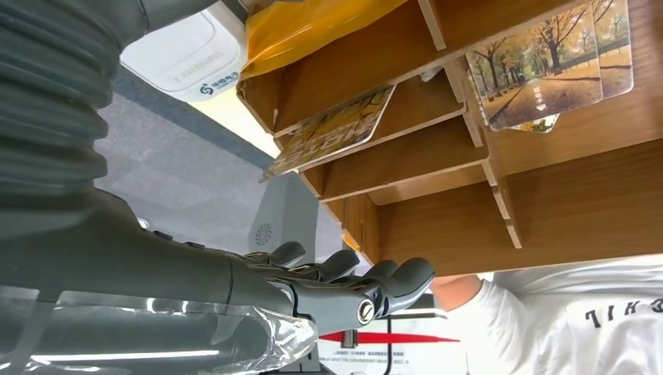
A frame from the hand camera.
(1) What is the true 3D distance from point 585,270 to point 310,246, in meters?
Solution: 1.01 meters.
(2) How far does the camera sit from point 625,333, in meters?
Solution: 0.67 meters.
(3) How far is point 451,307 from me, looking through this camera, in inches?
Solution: 27 inches.
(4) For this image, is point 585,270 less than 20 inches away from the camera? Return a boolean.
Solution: False
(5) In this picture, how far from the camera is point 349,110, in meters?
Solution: 0.16 meters.
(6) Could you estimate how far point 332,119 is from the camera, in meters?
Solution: 0.16 meters.
